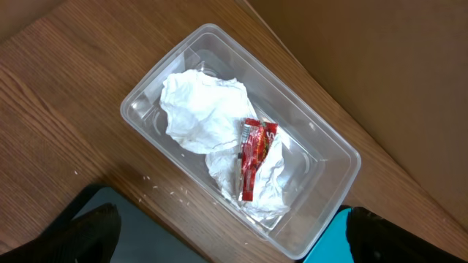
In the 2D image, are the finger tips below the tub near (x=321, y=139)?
yes
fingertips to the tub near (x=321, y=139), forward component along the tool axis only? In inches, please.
10.8 inches
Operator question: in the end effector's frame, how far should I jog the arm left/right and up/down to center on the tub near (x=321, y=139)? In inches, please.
right: 5.6 inches; down: 4.3 inches
